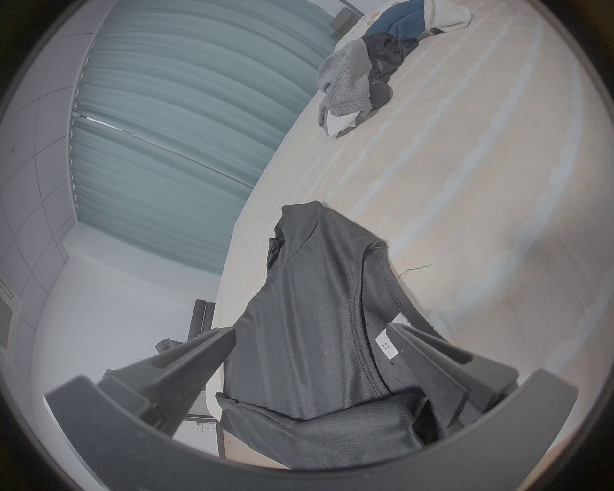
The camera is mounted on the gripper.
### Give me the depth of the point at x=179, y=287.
about 1964 millimetres

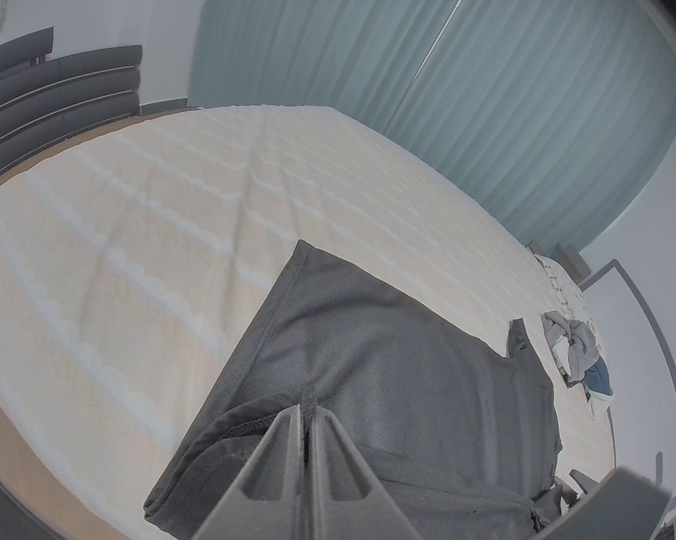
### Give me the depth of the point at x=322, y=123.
about 743 millimetres

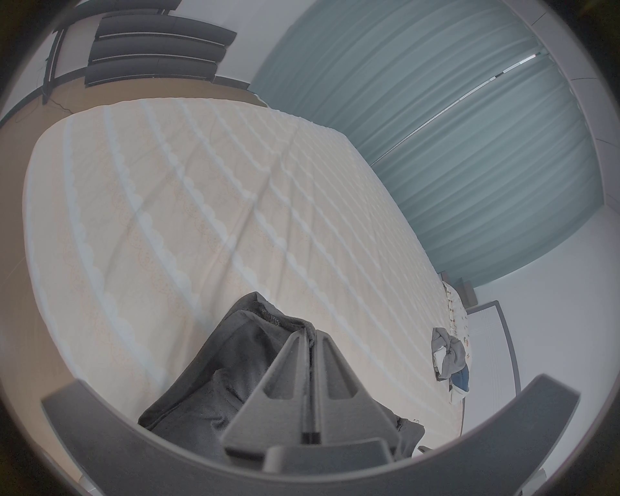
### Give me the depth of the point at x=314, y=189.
about 411 millimetres

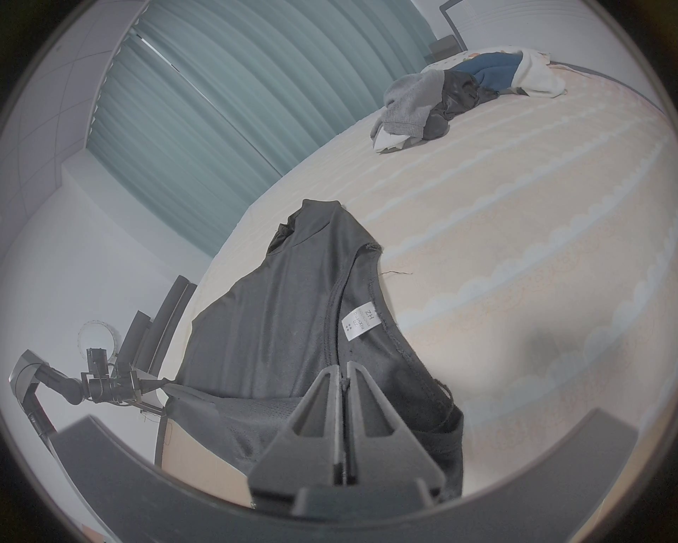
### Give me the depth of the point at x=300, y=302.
about 220 millimetres

